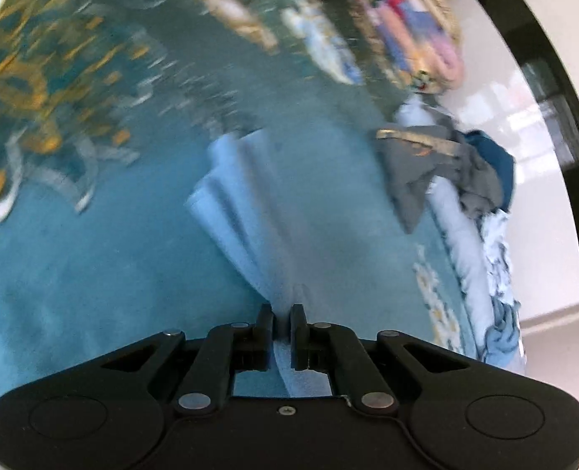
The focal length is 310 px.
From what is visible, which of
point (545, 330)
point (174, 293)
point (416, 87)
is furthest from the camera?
point (545, 330)

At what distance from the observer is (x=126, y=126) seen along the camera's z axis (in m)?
0.142

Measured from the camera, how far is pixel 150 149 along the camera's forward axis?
15.1cm

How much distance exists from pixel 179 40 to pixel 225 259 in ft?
0.562

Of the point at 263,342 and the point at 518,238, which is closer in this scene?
the point at 263,342

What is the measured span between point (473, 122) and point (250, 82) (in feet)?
5.569

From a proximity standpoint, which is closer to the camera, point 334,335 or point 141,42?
point 334,335

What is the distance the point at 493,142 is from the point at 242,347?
2.467 feet

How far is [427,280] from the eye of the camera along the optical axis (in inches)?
16.84

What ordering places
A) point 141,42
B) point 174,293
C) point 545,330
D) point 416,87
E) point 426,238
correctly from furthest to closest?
point 545,330, point 416,87, point 426,238, point 141,42, point 174,293

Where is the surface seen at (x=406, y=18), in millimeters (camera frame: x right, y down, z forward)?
(367, -676, 752)

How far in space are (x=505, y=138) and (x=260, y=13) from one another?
1.672 m

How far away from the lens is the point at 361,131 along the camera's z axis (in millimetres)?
402

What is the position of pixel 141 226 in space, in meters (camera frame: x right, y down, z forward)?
(-0.070, -0.004, 0.136)

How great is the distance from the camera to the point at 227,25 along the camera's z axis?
0.830 feet

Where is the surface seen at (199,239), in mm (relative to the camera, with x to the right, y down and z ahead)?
(-47, 3, 160)

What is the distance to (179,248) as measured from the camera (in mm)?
149

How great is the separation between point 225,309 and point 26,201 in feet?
0.366

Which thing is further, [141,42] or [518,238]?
[518,238]

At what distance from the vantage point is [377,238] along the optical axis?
0.331 meters

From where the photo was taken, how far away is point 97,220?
12.0 cm

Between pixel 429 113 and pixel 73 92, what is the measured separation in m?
0.572

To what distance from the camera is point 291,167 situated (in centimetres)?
24.8
